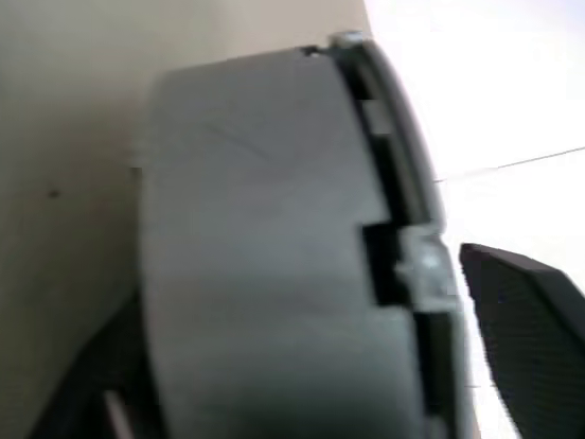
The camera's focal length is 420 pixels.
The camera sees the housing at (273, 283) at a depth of 58 mm.
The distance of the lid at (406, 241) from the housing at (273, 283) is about 21 mm.
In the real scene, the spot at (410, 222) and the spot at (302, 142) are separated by 20 mm, point to point.
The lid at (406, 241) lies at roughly 62 mm from the camera.
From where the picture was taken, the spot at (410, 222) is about 63 mm away.
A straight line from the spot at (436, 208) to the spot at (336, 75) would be 28 mm long.
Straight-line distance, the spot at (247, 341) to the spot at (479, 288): 59 mm.
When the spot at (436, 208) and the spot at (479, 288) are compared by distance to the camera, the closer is the spot at (436, 208).
